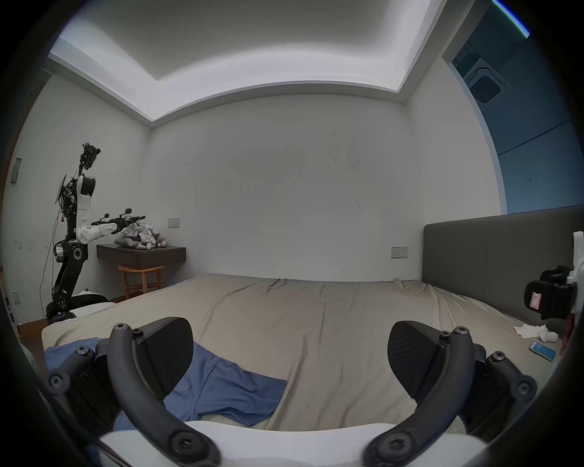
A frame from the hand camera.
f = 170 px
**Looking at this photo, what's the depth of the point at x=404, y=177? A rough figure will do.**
130 centimetres

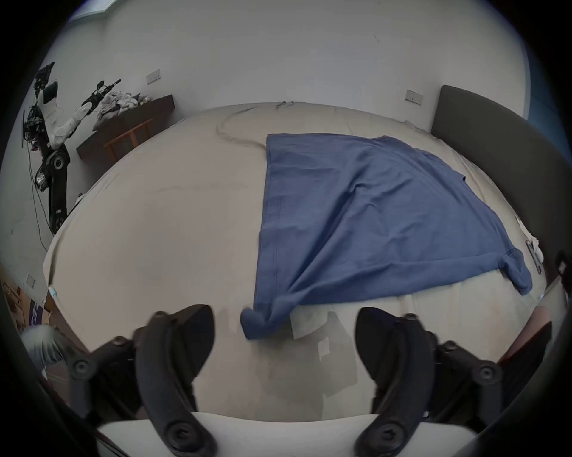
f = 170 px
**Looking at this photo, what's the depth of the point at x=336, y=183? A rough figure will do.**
28 centimetres

